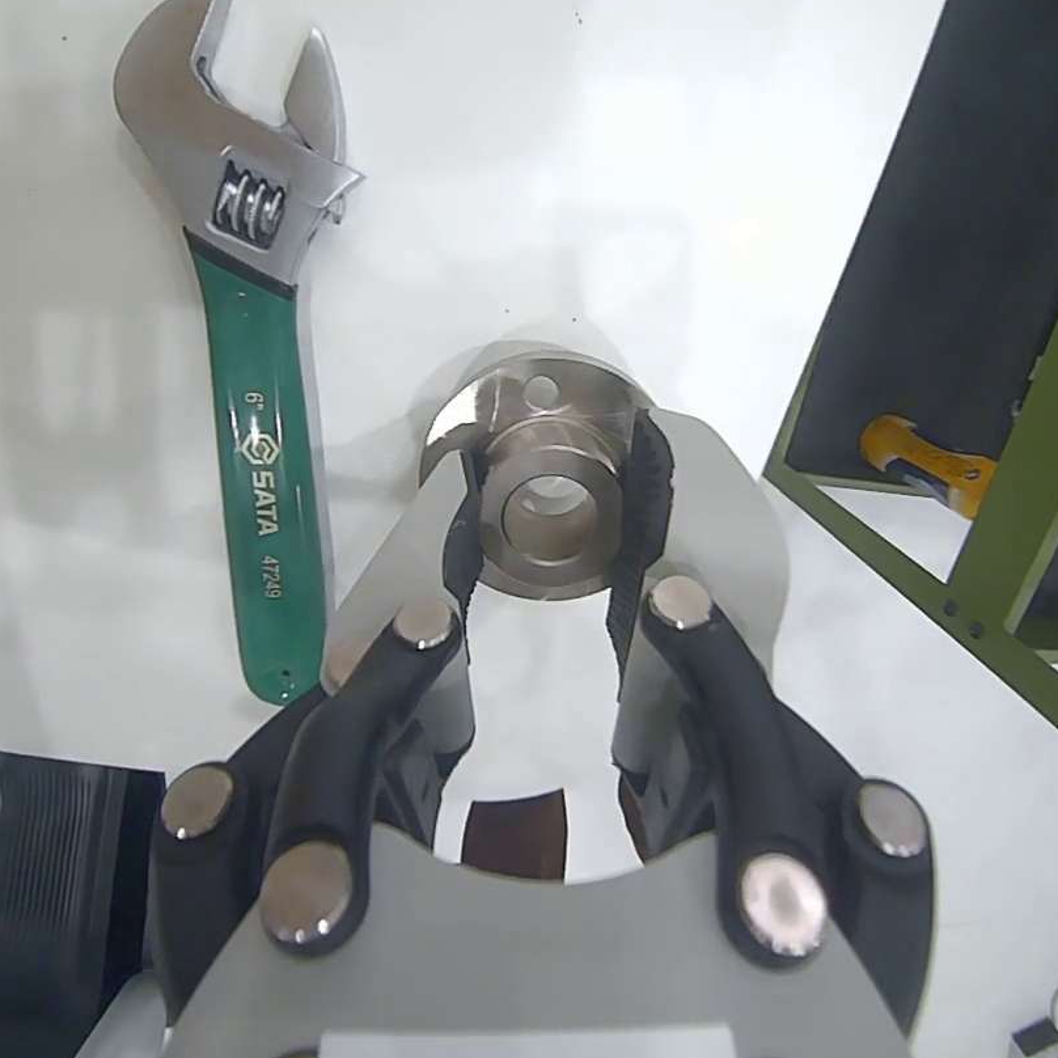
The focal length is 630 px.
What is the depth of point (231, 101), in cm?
11.7
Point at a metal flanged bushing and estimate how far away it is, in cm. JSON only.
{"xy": [545, 420], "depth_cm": 12.8}
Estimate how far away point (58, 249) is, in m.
0.123
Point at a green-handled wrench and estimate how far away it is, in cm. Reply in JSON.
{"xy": [253, 190], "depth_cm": 11.7}
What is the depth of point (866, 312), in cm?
65.2
